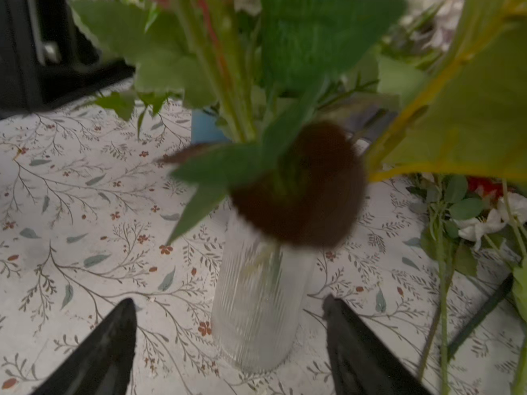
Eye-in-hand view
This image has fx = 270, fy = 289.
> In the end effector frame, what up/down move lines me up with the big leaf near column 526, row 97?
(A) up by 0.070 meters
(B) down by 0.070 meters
(A)
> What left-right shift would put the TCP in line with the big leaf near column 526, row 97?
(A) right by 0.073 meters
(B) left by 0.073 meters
(A)
